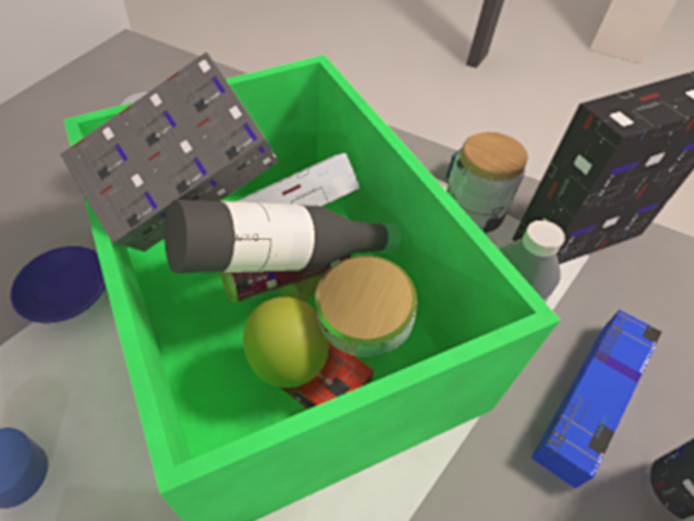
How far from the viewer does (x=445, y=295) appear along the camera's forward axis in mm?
509

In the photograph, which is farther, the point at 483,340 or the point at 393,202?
the point at 393,202

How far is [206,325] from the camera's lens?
0.556 meters

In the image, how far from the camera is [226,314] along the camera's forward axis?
1.858 ft

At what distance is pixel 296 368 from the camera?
0.435m

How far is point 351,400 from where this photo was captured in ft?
1.114

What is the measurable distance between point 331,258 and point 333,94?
0.223m

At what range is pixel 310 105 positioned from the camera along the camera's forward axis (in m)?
0.633

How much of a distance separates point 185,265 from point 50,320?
0.829 feet

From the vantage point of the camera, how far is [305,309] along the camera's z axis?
0.454 metres

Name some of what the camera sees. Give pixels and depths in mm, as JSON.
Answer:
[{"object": "box", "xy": [168, 154], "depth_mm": 415}, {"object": "cylinder", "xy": [3, 467], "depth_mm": 411}, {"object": "bottle", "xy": [265, 237], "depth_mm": 418}, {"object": "bowl", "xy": [57, 285], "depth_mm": 572}]

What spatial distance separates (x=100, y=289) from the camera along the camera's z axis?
56.1cm

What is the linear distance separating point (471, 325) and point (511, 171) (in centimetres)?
20.4

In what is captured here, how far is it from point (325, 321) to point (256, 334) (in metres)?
0.064

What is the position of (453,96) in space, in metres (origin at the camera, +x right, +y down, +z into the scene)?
(0.384, -0.602, 1.936)

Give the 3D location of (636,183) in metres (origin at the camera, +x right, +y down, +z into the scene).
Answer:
(0.298, -0.079, 0.568)
